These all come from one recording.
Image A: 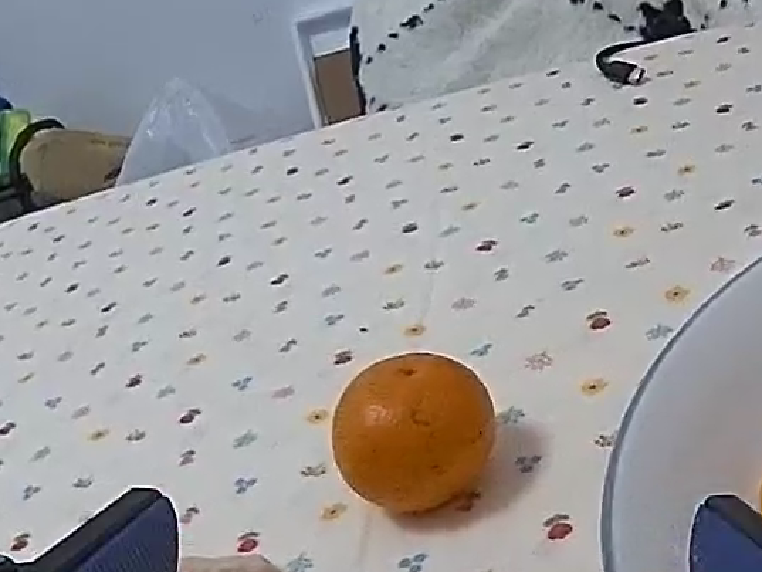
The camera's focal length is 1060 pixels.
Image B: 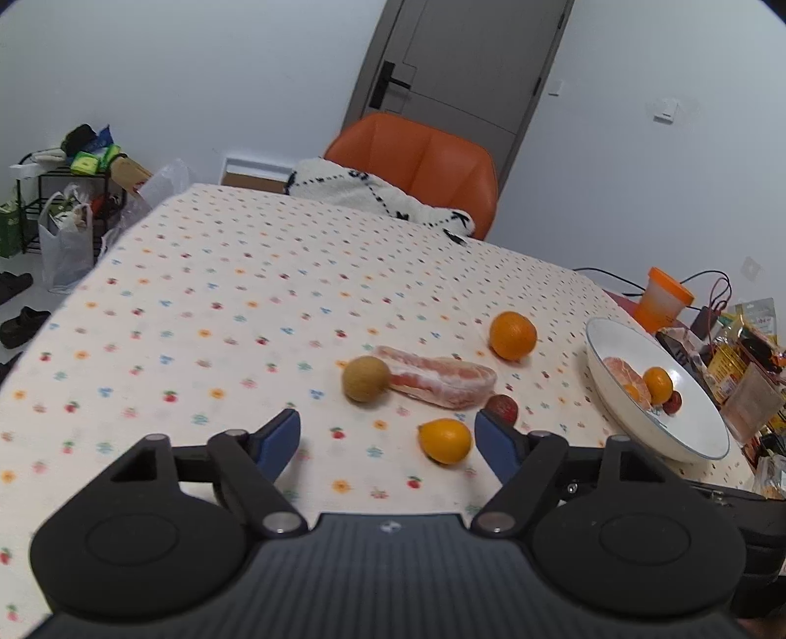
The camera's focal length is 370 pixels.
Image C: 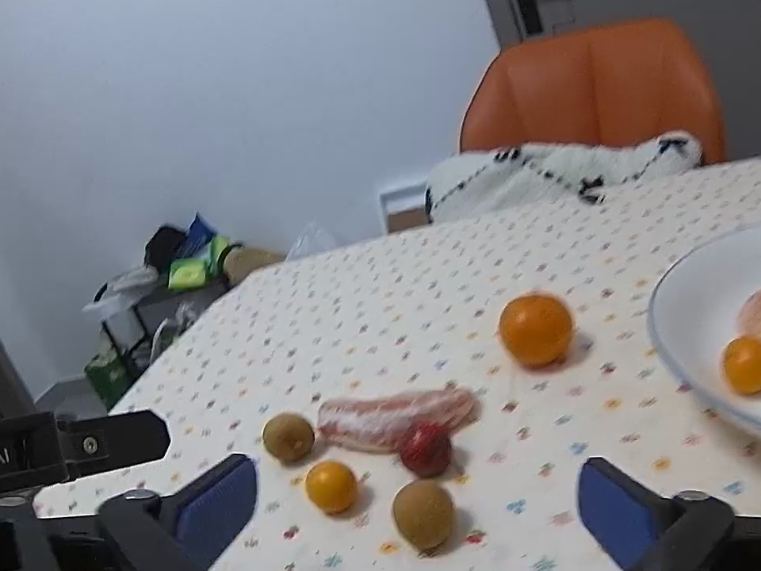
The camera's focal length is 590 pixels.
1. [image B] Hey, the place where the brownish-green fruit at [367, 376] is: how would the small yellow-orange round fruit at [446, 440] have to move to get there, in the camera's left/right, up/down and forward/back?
Left by 41 mm / up by 31 mm / forward by 17 mm.
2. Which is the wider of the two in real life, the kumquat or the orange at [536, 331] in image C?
The orange.
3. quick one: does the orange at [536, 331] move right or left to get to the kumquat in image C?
Left.
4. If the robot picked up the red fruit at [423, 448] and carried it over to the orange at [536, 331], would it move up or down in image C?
Up.
